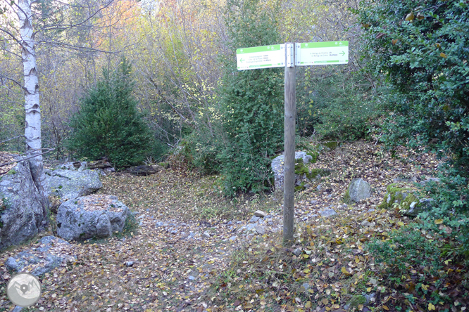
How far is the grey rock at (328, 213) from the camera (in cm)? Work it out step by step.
Opposite edges: (320, 215), (334, 210)
Real size ≈ 25.5 cm
Size in pixels = sqrt((334 - 320)^2 + (215 - 210)^2) = 15 px
Focal length ≈ 300 px
Distance = focal length * real size / size in pixels = 300 * 25.5 / 15 = 510.0 cm
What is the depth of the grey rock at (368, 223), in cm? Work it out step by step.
Opposite edges: (361, 222), (375, 225)
Real size ≈ 18.3 cm
Size in pixels = sqrt((375 - 361)^2 + (225 - 222)^2) = 14 px
Distance = focal length * real size / size in pixels = 300 * 18.3 / 14 = 392.1 cm
